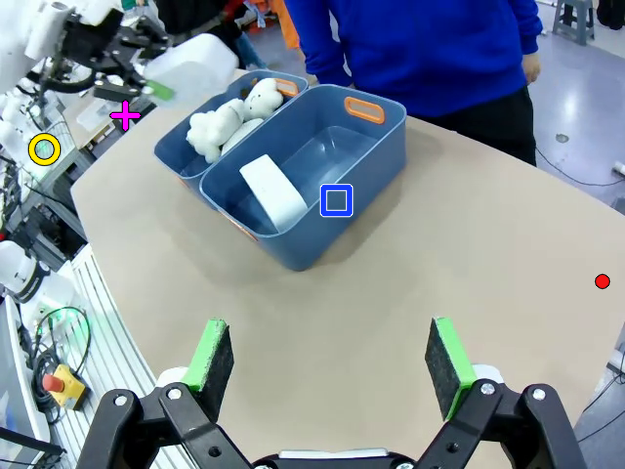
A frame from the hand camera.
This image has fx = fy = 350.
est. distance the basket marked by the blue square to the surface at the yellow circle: 89.8 inches.
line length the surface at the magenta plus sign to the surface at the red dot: 84.7 inches.
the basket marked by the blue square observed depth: 17.2 inches.
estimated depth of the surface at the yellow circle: 69.5 inches.
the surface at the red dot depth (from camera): 13.3 inches.
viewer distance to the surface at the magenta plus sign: 68.5 inches.
